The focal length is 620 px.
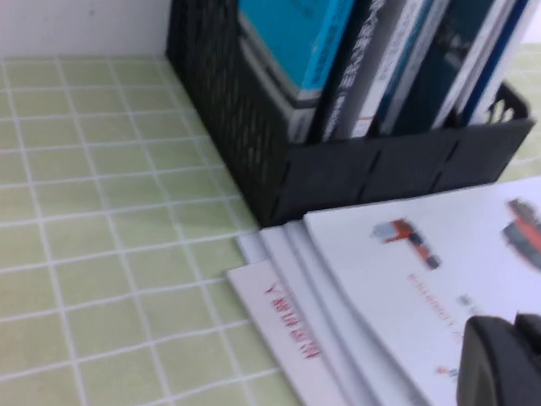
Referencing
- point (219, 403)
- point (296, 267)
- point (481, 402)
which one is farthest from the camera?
point (296, 267)

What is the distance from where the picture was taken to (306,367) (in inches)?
16.52

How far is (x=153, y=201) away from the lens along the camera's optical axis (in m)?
0.507

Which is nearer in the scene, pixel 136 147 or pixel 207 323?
pixel 207 323

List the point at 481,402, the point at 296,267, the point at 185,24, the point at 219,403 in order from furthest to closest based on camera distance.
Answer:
the point at 185,24 > the point at 296,267 > the point at 219,403 > the point at 481,402

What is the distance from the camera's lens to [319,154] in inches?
18.17

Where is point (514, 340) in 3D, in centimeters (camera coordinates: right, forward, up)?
(3.9, 10.0, -2.2)

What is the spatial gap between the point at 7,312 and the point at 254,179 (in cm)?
21.0

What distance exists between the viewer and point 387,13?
1.305ft

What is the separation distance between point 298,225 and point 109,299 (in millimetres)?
164

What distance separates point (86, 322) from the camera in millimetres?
411

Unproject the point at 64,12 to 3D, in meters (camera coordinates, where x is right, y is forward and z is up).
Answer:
(-0.197, 0.597, 0.182)

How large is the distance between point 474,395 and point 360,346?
33.9 centimetres

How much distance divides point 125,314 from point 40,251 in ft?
0.264

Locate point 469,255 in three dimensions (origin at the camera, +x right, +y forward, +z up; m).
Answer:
(0.170, 0.530, -0.045)

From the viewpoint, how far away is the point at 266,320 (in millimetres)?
441

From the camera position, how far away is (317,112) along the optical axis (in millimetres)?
453

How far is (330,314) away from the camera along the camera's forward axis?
0.453 meters

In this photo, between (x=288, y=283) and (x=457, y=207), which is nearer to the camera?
(x=288, y=283)

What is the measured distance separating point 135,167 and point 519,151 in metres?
0.419

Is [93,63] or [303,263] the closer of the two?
[303,263]

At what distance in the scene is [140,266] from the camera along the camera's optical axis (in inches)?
17.92

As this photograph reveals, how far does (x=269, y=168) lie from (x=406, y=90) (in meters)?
0.144
